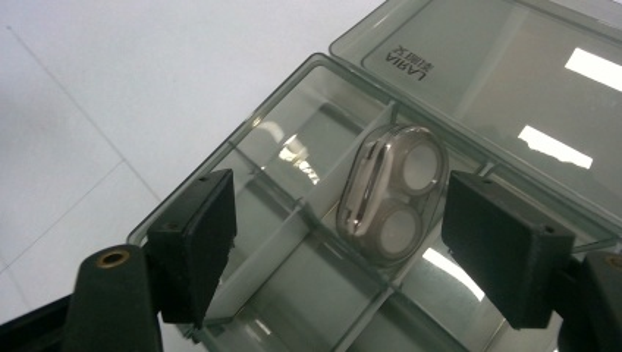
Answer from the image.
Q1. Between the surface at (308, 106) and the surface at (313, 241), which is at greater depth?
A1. the surface at (308, 106)

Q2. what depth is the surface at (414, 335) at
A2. about 14.5 cm

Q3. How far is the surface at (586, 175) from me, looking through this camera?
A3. about 16.1 cm

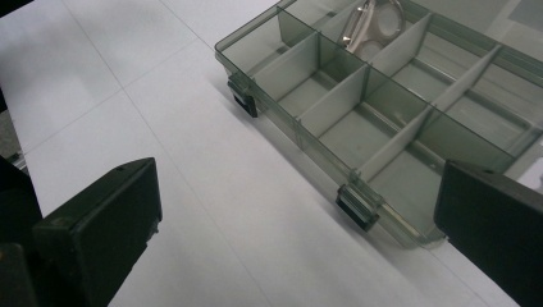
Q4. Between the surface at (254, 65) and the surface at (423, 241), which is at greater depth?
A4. the surface at (254, 65)

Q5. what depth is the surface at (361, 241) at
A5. about 17.4 cm

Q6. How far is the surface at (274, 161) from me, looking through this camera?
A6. about 20.9 cm

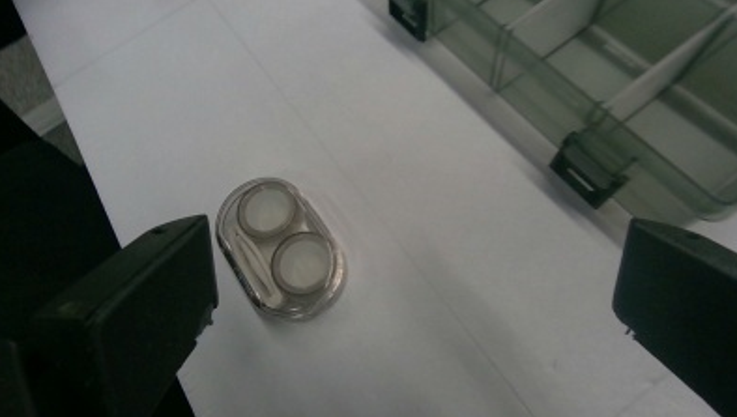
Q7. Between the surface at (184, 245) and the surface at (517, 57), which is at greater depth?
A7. the surface at (517, 57)

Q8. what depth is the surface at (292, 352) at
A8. about 16.8 cm

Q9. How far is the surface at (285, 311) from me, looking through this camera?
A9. about 16.0 cm

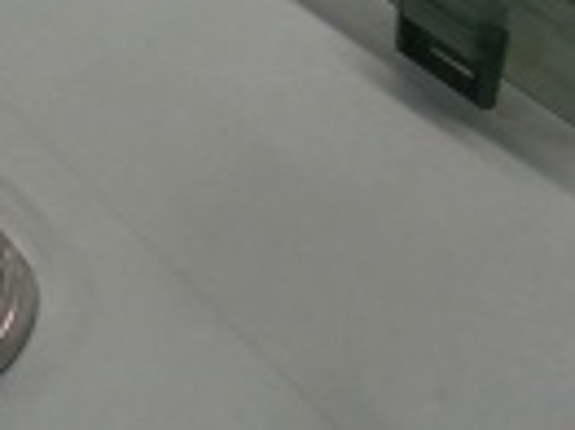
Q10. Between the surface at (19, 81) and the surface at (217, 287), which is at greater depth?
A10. the surface at (19, 81)

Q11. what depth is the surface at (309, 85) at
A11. about 22.6 cm

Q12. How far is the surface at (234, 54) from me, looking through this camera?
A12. about 23.4 cm

